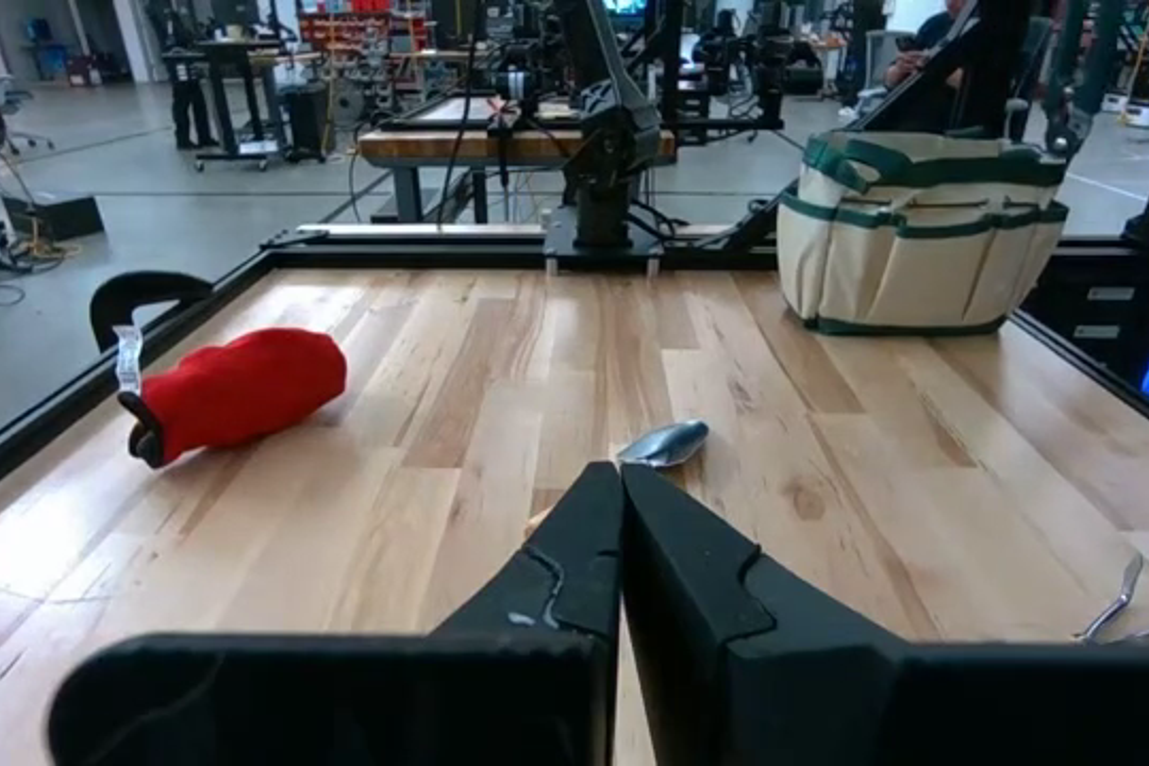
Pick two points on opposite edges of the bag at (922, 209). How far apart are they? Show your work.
True size ≈ 15.5 cm
Edge pixels: (922, 132), (922, 328)
Size in pixels = 328 - 132 = 196 px
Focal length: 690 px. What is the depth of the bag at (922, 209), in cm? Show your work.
Distance = focal length × true size / size in pixels = 690 × 15.5 / 196 = 54.6 cm
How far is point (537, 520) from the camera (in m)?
0.375
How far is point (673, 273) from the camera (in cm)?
74.2
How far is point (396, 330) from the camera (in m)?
0.612
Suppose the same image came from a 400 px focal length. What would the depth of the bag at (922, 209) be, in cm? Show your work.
Distance = focal length × true size / size in pixels = 400 × 15.5 / 196 = 31.6 cm
